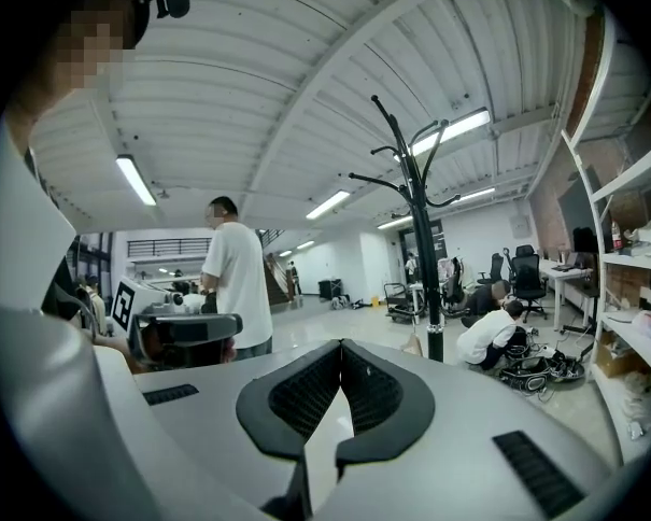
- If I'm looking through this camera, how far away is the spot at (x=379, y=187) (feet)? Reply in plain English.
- The distance between the lens and the spot at (x=379, y=187) is 9.5 ft.
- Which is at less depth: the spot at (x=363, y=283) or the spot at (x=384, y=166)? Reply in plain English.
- Comparing the spot at (x=363, y=283) with the spot at (x=384, y=166), the nearer to the camera is the spot at (x=384, y=166).
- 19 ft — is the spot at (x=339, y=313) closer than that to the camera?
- Yes.
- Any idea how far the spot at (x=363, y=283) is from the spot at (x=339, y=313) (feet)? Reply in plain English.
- Taking depth into account, the spot at (x=363, y=283) and the spot at (x=339, y=313) are 3.9 ft apart.
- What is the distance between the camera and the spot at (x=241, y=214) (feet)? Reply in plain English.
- The distance from the camera to the spot at (x=241, y=214) is 11.2 ft.
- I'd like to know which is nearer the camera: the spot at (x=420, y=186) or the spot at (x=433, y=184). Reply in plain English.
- When the spot at (x=420, y=186) and the spot at (x=433, y=184) are compared by distance to the camera, the closer is the spot at (x=420, y=186).
